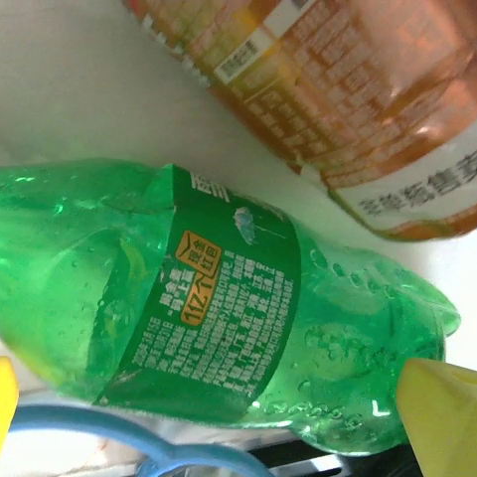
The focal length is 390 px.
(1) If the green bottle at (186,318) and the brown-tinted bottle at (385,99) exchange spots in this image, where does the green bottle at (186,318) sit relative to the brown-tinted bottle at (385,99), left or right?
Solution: Right.
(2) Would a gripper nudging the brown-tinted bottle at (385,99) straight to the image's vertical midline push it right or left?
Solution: Left.
